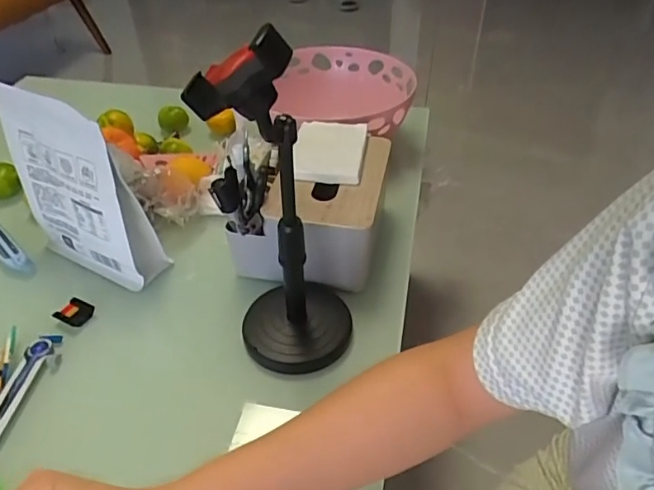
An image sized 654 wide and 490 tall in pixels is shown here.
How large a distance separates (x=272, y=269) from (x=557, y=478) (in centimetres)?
35.8

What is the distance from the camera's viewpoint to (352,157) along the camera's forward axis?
1.987 ft

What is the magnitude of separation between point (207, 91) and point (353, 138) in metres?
0.314

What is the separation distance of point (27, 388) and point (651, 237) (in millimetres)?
522

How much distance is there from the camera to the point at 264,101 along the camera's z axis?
1.100ft

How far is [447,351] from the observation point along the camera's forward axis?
1.232 ft

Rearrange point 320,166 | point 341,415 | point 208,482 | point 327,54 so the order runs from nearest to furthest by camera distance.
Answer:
1. point 208,482
2. point 341,415
3. point 320,166
4. point 327,54

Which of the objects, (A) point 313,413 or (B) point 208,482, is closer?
(B) point 208,482

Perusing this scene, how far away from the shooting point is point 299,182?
0.581 meters

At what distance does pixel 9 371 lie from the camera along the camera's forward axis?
1.672 ft

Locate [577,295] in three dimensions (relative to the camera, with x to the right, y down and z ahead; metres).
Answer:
(0.130, 0.026, 0.271)

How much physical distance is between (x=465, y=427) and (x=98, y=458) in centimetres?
42.0

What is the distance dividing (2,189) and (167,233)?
0.880ft

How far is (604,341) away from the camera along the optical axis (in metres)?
0.248

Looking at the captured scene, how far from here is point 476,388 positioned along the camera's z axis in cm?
36.1

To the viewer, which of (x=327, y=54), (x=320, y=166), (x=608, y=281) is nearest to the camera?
(x=608, y=281)

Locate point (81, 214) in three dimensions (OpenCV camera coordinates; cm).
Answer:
(-26.9, -3.3, 57.9)

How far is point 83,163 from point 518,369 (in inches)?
17.75

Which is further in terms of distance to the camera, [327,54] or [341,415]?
[327,54]

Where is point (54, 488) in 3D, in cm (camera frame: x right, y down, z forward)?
(-14.9, 13.3, 28.6)

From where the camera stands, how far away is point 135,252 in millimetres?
577

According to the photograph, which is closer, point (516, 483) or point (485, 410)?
point (485, 410)

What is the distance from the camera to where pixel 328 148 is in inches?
24.59
